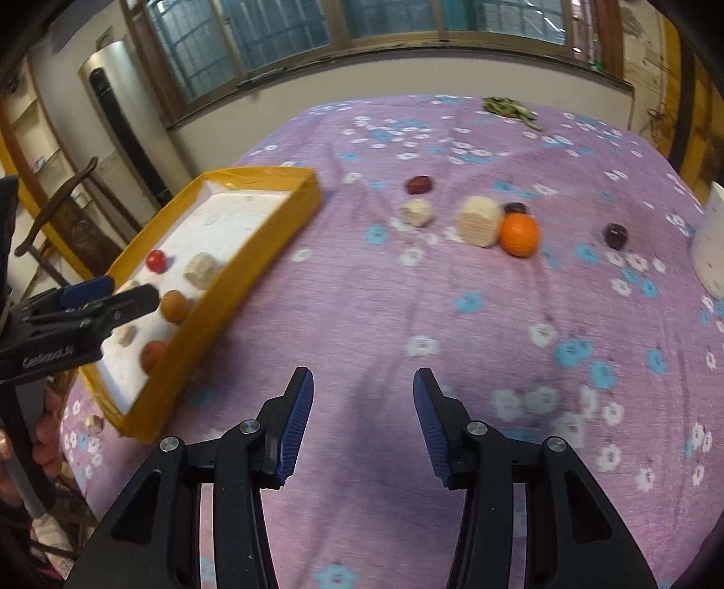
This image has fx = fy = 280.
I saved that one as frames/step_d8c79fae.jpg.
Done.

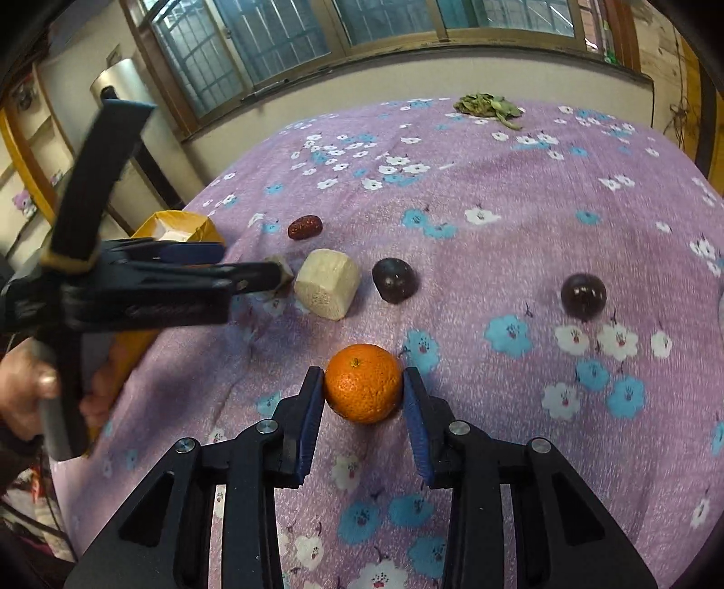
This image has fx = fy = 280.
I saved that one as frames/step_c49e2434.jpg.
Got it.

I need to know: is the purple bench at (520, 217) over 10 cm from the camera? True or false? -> true
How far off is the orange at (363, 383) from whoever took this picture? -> 10.5 cm
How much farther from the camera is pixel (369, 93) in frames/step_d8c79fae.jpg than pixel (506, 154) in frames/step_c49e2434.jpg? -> 78.9 cm
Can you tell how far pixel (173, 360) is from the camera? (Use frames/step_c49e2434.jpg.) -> 19.1 cm
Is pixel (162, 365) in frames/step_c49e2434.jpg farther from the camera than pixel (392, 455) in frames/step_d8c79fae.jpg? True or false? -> true
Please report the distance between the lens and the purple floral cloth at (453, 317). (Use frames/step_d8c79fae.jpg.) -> 18.0 cm
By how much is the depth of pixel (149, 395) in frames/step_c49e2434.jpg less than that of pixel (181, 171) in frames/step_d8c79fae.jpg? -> 131.1 cm
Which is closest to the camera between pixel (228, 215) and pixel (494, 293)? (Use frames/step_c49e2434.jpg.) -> pixel (494, 293)
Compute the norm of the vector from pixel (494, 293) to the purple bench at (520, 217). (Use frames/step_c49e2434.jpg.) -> 7.6 cm
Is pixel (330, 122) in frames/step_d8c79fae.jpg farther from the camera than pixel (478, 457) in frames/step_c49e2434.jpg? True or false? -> true
